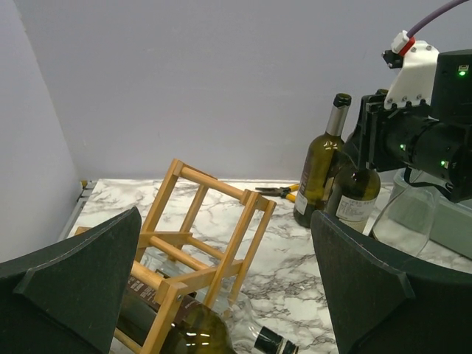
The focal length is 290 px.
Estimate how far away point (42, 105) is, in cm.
58.0
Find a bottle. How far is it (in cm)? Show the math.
Position in the image: (310, 200)
Opposite edges: (307, 155), (332, 162)
Size in pixels = sqrt((332 - 307)^2 + (162 - 155)^2) = 26 px
True size: about 5.0 cm
Depth = focal length * true size / size in pixels = 290 * 5.0 / 26 = 55.8 cm
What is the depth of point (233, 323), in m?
0.38
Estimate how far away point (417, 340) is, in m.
0.07
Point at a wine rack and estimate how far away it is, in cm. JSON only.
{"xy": [171, 289], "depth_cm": 25.0}
